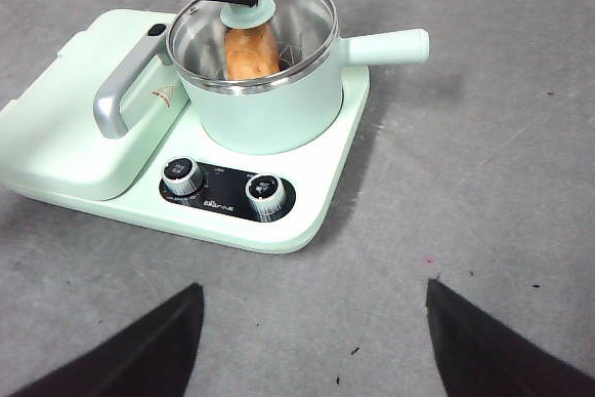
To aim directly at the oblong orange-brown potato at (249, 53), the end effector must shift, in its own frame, up.
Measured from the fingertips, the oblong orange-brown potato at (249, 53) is 33 cm away.
